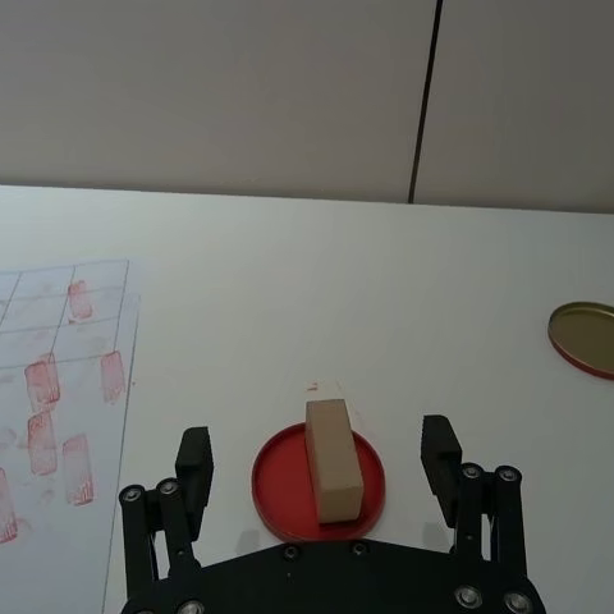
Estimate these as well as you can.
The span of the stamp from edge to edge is 2.1 cm.
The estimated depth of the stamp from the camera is 21.7 cm.
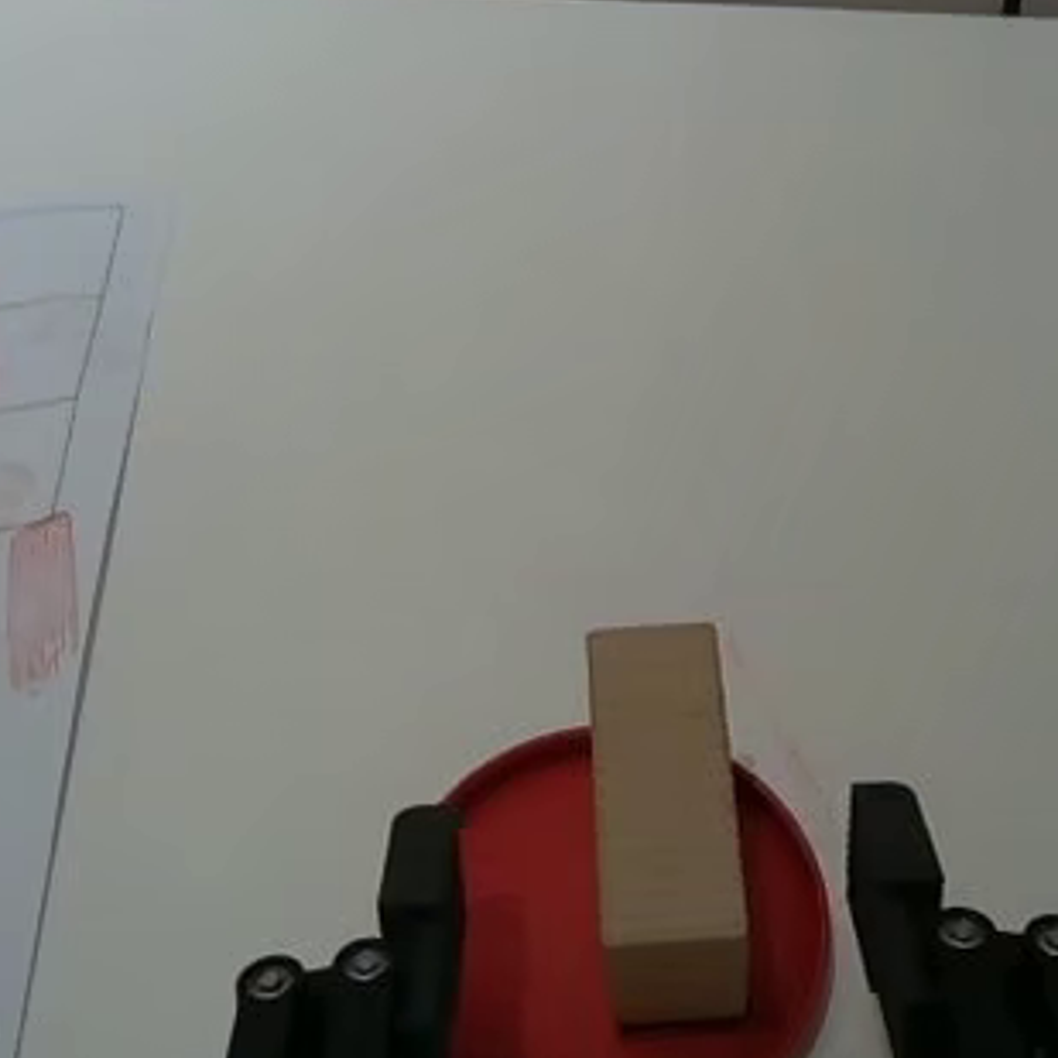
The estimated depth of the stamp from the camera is 17.0 cm.
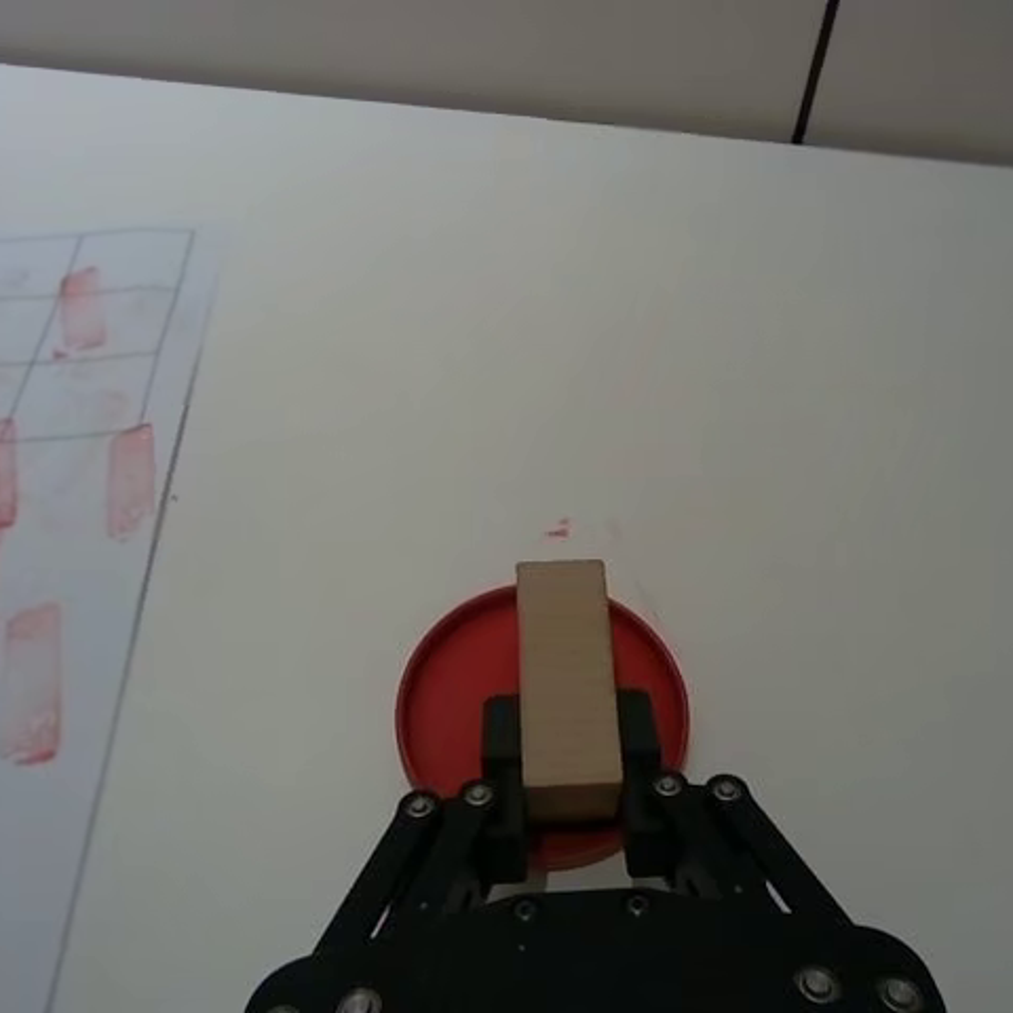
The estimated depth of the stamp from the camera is 16.3 cm.
